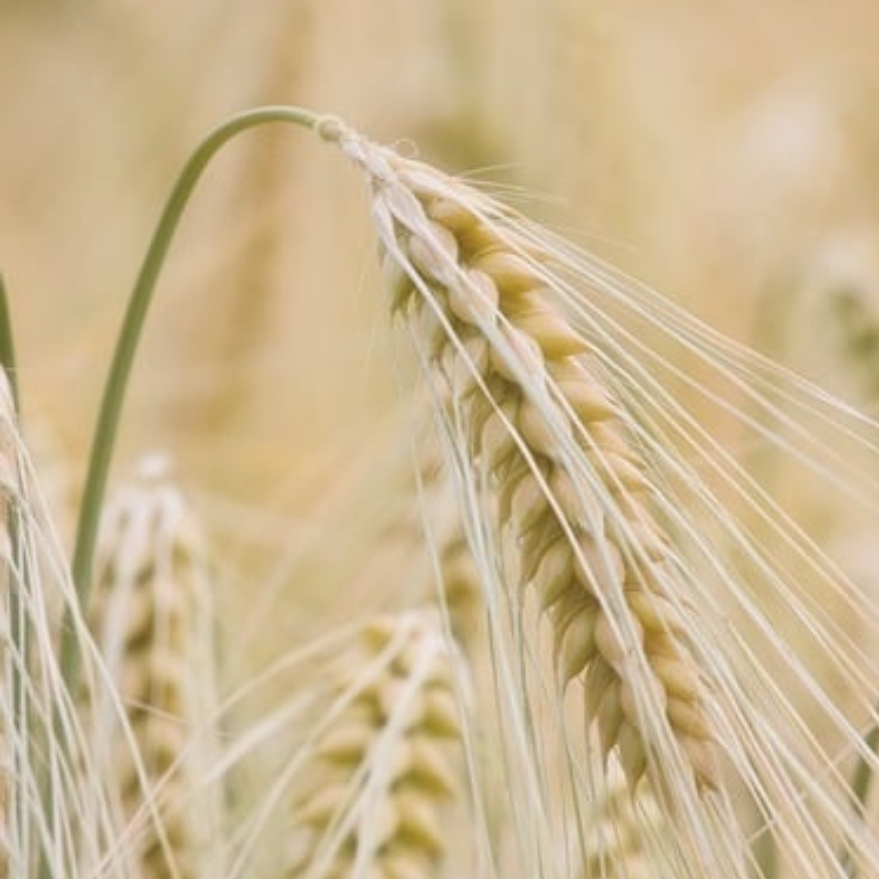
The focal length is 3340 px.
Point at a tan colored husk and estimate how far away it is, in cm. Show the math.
Position in the image: (545, 458)
Edges: (338, 123), (701, 788)
Apparent size = sqrt((701 - 338)**2 + (788 - 123)**2) = 758 px
Real size ~ 8.5 cm
Depth = focal length * real size / apparent size = 3340 * 8.5 / 758 = 37.5 cm
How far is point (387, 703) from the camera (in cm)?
46.6
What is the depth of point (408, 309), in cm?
38.2
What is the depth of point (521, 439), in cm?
37.4
